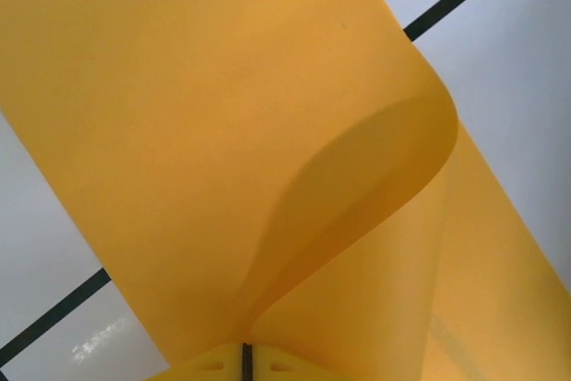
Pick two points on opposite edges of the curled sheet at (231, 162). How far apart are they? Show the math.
Physical size ≈ 9.5 cm
Endpoints: (96, 252), (411, 43)
Size in the image = √((411 − 96)² + (252 − 43)²) = 378 px
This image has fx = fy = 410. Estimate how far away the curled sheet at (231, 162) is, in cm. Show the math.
Depth = focal length × physical size / size in the image = 410 × 9.5 / 378 = 10.3 cm
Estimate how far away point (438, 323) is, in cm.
10.3
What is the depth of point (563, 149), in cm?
10.0
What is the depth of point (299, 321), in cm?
9.2
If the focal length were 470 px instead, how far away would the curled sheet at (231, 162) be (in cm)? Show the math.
Depth = focal length × physical size / size in the image = 470 × 9.5 / 378 = 11.8 cm
